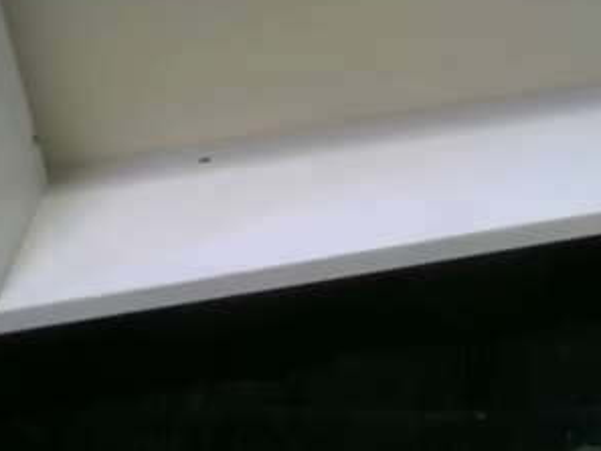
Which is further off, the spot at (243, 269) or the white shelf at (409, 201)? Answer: white shelf at (409, 201)
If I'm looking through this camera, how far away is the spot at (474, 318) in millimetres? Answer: 381
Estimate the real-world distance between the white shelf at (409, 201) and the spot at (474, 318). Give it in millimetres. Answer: 82
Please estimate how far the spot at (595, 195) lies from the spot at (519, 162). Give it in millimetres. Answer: 53
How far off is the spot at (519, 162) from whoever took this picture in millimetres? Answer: 385
